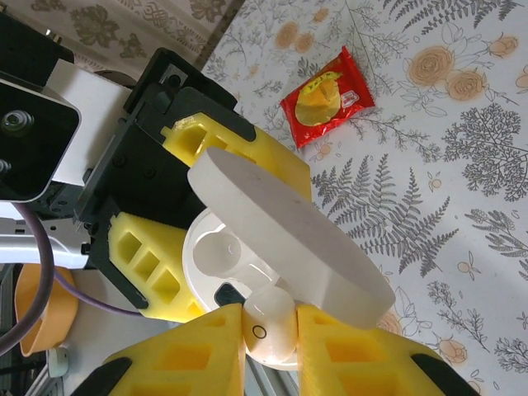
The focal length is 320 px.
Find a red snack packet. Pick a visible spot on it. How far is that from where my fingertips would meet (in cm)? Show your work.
Where the fingertips would meet: at (270, 320), depth ≈ 9.3 cm
Red snack packet: at (328, 97), depth ≈ 35.9 cm
Ahead = object depth - fingertip depth = 35.9 - 9.3 = 26.6 cm
Right of the fingertips ≈ 6.8 cm
Down from the fingertips ≈ -14.7 cm
Straight-line distance = √(ahead² + right² + down²) = √(26.6² + 6.8² + (-14.7)²) = 31.1 cm
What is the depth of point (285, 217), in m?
0.068
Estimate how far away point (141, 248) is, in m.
0.123
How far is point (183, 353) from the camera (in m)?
0.071
